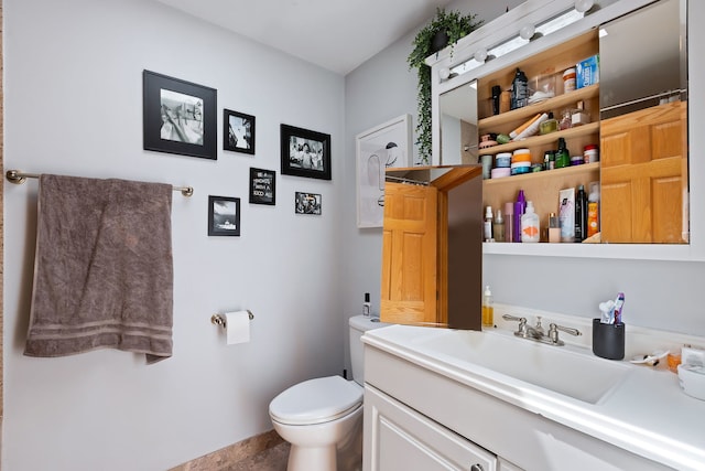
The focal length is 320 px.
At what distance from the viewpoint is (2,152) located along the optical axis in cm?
128

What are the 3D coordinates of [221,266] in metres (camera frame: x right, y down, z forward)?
(-0.73, 0.17, 1.78)

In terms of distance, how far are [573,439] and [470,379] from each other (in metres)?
0.25

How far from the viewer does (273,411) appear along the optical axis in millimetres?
1475

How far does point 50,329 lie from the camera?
1.29m

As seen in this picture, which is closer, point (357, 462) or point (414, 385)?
point (414, 385)

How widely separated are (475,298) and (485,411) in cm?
55

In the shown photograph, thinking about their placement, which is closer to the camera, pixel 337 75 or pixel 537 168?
pixel 537 168

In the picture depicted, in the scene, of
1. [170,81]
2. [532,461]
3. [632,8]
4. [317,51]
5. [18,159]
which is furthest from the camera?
[317,51]

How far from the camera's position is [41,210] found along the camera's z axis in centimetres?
129

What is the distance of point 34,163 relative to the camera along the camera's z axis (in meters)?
1.34

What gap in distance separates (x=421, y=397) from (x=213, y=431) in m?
1.31

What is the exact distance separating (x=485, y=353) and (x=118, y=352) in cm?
164

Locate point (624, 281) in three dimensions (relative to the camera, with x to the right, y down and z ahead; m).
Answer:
(0.89, 0.15, 1.05)

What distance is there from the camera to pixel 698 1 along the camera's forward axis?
85cm

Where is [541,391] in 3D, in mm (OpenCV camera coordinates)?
(463, 380, 784)

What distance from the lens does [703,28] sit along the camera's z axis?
843 millimetres

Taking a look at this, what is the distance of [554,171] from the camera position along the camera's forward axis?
1166 mm

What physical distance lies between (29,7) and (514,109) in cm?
204

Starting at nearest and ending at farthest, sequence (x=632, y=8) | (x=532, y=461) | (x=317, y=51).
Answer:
1. (x=532, y=461)
2. (x=632, y=8)
3. (x=317, y=51)

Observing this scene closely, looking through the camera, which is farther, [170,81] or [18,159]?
[170,81]

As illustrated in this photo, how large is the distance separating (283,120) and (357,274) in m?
1.10

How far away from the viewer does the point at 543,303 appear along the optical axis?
49.1 inches
